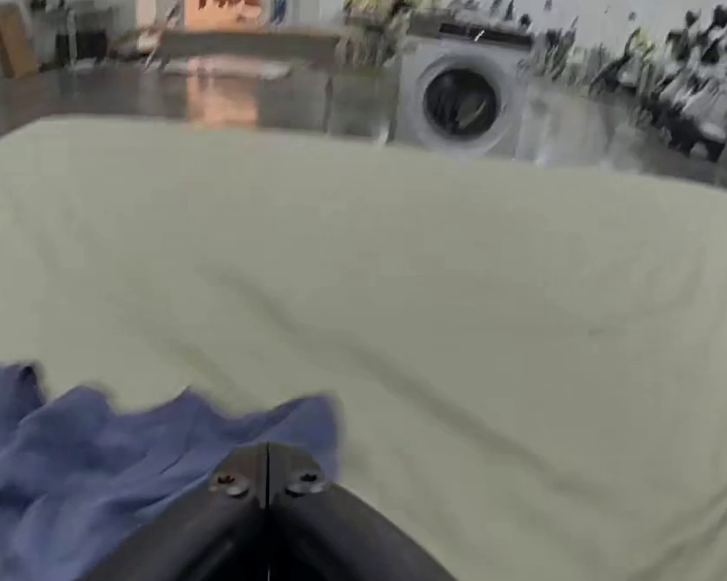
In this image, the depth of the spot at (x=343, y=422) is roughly 14.6 in.
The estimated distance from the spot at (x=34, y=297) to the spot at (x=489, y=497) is 17.3 in.
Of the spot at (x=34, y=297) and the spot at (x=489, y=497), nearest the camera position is the spot at (x=489, y=497).
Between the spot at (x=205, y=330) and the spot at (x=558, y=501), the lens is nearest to the spot at (x=558, y=501).
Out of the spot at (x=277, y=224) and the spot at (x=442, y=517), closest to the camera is the spot at (x=442, y=517).
